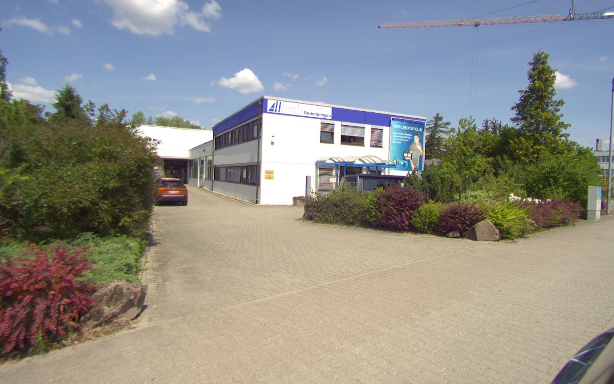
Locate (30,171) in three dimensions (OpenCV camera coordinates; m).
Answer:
(-4.38, -0.31, 5.49)

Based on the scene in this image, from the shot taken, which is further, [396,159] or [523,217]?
[396,159]

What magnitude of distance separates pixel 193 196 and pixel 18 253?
23.5 meters

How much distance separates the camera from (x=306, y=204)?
13.7 meters

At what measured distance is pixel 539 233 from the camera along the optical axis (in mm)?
10330

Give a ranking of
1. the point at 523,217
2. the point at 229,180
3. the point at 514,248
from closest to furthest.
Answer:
1. the point at 514,248
2. the point at 523,217
3. the point at 229,180

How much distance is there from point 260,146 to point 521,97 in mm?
16028

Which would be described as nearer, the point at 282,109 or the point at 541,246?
the point at 541,246

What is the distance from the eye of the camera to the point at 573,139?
20223 mm

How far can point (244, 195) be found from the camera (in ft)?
81.4

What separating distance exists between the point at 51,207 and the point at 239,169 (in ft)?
69.7

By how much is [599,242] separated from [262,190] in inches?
635

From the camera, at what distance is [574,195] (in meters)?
16.3

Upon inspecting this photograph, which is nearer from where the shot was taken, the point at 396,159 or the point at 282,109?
the point at 282,109

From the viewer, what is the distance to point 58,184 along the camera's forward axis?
5401mm

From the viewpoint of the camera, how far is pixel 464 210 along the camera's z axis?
9.78m

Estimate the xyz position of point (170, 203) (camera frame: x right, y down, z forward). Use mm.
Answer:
(-8285, 676, 21351)

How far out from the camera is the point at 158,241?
324 inches

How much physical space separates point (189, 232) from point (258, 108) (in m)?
13.7

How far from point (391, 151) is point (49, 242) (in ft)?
75.1

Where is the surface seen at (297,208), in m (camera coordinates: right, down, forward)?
(-0.54, 0.88, 19.86)

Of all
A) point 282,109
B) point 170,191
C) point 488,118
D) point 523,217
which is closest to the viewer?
point 523,217

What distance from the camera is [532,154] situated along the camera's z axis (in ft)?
67.6
